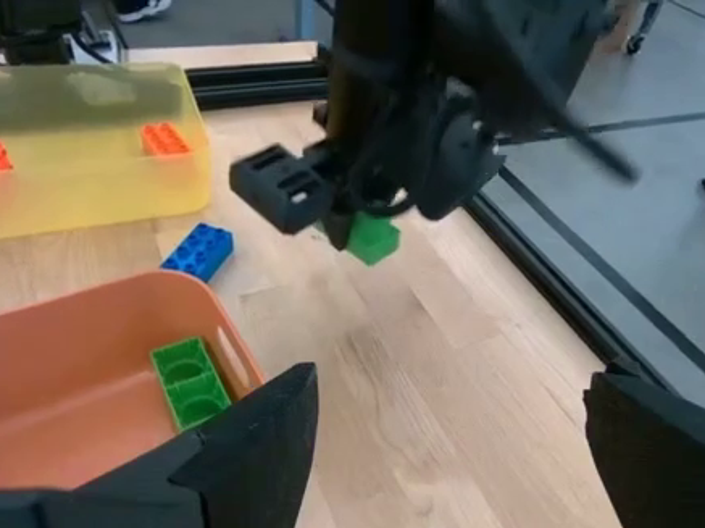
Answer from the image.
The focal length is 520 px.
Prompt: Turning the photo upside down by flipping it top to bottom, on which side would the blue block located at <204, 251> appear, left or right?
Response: left

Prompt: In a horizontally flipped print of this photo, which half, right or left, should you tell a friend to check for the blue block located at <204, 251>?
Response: right

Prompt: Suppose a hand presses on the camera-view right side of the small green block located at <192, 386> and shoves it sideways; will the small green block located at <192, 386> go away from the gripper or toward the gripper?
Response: away from the gripper

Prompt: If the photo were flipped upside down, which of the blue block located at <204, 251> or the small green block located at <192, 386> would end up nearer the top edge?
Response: the small green block

